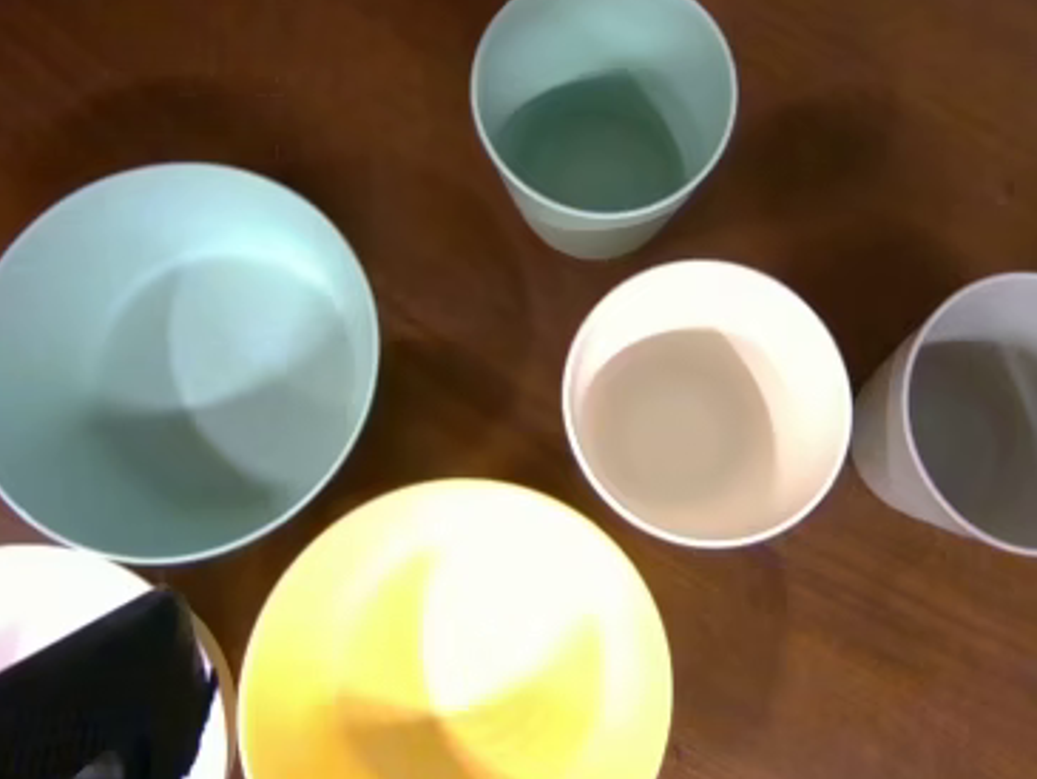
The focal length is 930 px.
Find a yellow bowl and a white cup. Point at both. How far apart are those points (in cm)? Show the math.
Yellow bowl: at (458, 652), depth ≈ 30.3 cm
White cup: at (1012, 405), depth ≈ 32.6 cm
Difference in the image plane ≈ 20.7 cm
Depth difference = 32.6 - 30.3 = 2.3 cm
Straight-line distance = √(difference in the image plane² + depth difference²) = √(20.7² + 2.3²) = 20.8 cm
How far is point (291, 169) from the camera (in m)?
0.339
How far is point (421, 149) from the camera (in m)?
0.345
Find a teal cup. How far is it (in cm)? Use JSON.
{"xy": [174, 325], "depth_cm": 31.8}
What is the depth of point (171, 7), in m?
0.349
